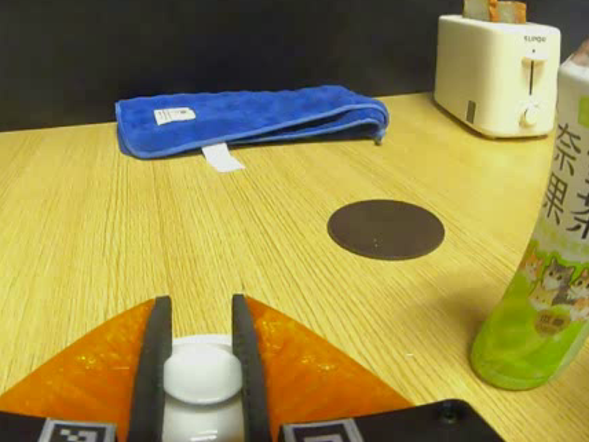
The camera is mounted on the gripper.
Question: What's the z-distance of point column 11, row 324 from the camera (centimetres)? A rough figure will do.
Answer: Roughly 25 centimetres from the viewpoint.

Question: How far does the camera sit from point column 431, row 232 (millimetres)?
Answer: That's 374 millimetres.

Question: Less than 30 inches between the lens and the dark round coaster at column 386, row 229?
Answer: Yes

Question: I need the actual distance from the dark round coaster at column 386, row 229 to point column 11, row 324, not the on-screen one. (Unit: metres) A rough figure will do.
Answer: Just about 0.31 metres.

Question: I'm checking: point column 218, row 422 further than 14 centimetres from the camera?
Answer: No

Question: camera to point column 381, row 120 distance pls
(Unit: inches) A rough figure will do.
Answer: That's 22 inches.

